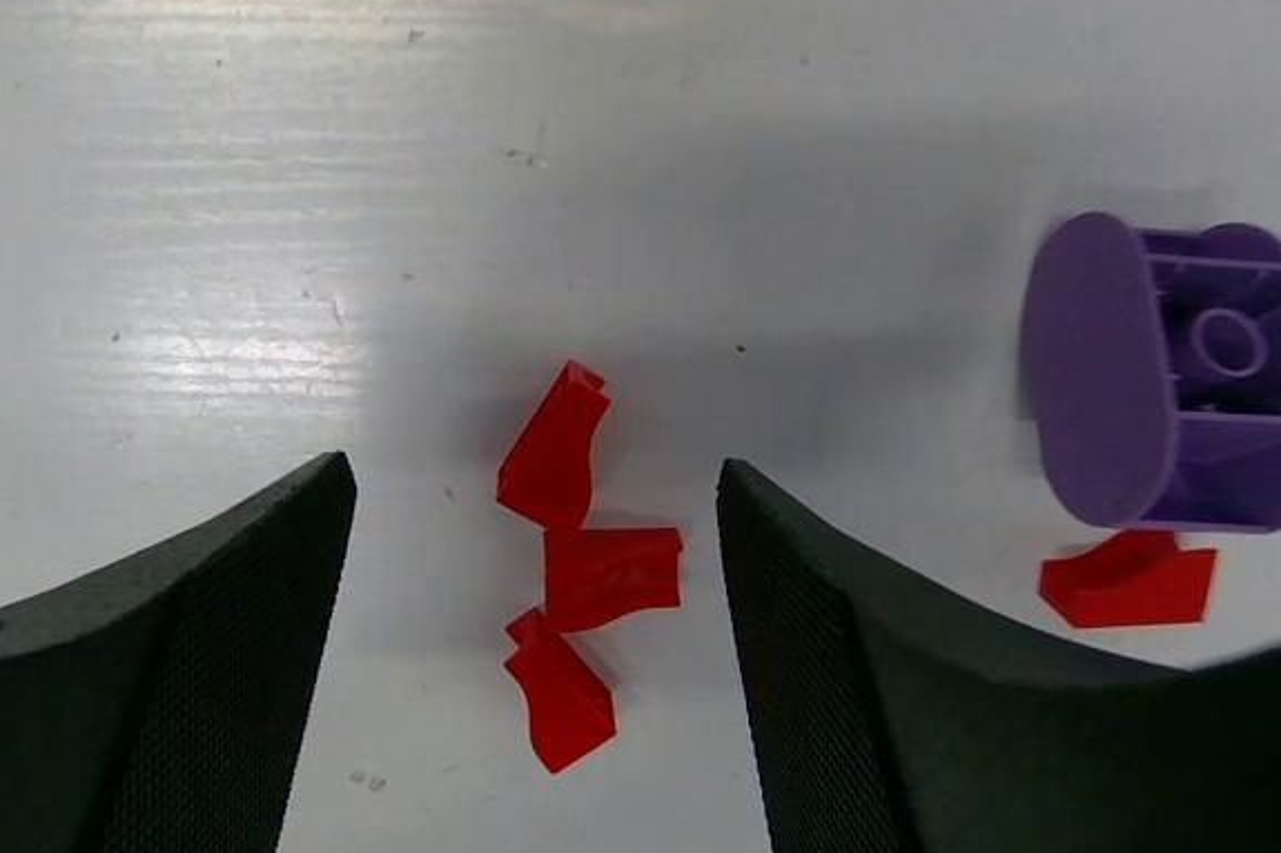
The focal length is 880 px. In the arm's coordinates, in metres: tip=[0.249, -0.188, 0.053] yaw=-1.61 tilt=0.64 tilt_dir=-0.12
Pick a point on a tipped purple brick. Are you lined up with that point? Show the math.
Tipped purple brick: pixel (1170, 375)
Going straight down, the gripper lands at: (528, 404)
Gap right in the image ≈ 0.111 m
Gap up in the image ≈ 0.016 m
Image right, in the arm's axes = (cos(yaw), sin(yaw)) = (cos(-1.61), sin(-1.61)) = (-0.039, -0.999)
Image up, in the arm's axes = (-sin(yaw), cos(yaw)) = (0.999, -0.039)
Move = gap right × image right + gap up × image up = 0.111 × (-0.039, -0.999) + 0.016 × (0.999, -0.039) = (0.012, -0.112) m
Target = tip + move = (0.249, -0.188) + (0.012, -0.112) = (0.261, -0.300) m
Length of the move = √(0.012² + (-0.112)²) = 0.113 m
Lined up (within 0.02 m)? 0.113 ≥ 0.02, so no
